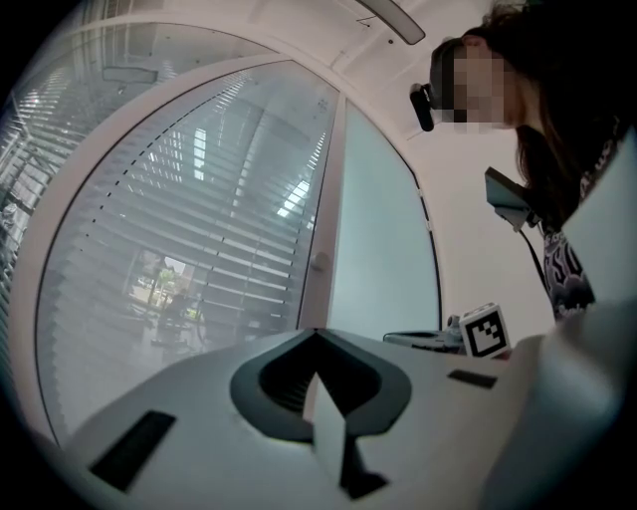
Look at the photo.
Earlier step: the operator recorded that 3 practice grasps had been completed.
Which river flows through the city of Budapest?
The Danube
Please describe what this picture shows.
A wide-angle view from a gripper shows a long-haired person with a blurred face wearing a head-mounted device, beside large glass panels and a black-and-white square marker.
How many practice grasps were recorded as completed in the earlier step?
The operator recorded 3 completed practice grasps.
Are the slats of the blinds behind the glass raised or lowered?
The blinds are lowered over the glass.
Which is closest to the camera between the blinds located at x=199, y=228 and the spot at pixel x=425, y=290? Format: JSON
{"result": "blinds located at x=199, y=228"}
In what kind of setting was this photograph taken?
An indoor room with glass panels
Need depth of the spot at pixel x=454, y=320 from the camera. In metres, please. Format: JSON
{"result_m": 0.179}
